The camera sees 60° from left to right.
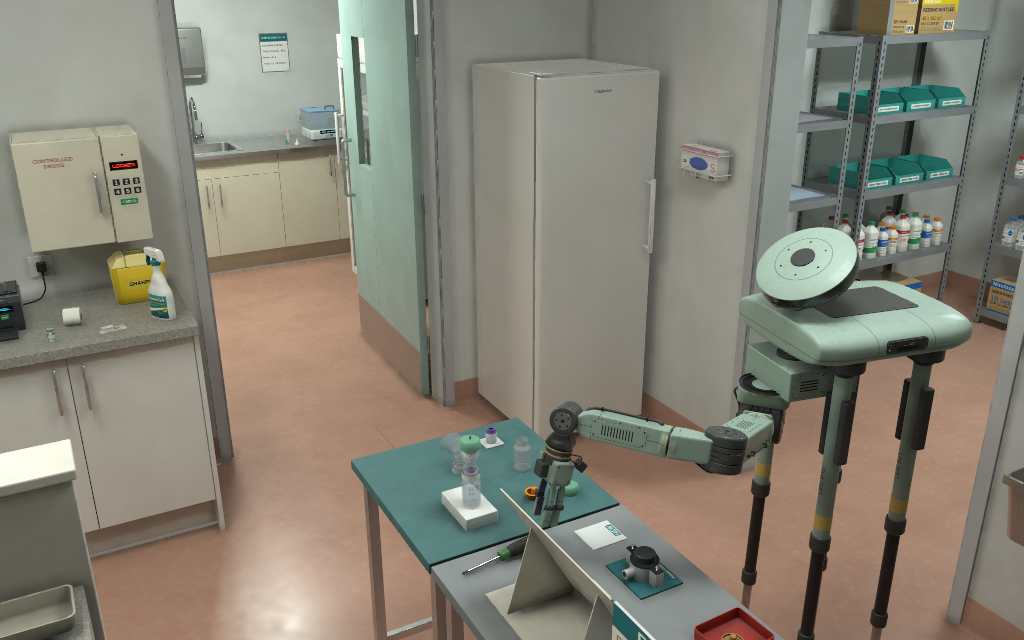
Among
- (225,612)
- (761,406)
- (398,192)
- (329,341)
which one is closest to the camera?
(761,406)

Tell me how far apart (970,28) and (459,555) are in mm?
5277

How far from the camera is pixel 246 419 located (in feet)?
14.861

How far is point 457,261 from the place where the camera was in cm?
441.8

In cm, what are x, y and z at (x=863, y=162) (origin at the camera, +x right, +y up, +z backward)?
(196.3, 87.9, -497.2)

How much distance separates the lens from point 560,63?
162.99 inches

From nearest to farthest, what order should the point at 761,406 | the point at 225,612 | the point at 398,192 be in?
the point at 761,406 < the point at 225,612 < the point at 398,192

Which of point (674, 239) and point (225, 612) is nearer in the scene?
point (225, 612)

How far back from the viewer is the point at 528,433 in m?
2.710

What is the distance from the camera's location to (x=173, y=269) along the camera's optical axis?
12.358 feet

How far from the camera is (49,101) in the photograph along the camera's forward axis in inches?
131.96

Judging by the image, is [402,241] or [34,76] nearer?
[34,76]

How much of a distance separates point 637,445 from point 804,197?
333.7cm

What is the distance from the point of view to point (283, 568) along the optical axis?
11.112 ft

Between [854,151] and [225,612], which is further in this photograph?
[854,151]

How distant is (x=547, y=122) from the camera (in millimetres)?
3680

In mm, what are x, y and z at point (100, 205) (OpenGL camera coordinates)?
(-1510, 420, -3268)

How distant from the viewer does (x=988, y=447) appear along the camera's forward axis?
112.04 inches

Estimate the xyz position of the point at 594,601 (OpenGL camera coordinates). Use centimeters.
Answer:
(17.3, -59.1, -186.9)

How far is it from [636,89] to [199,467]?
7.829ft

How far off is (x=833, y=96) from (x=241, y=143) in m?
4.272

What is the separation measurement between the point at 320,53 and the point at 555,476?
19.282ft

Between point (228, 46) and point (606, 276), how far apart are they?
4.183m
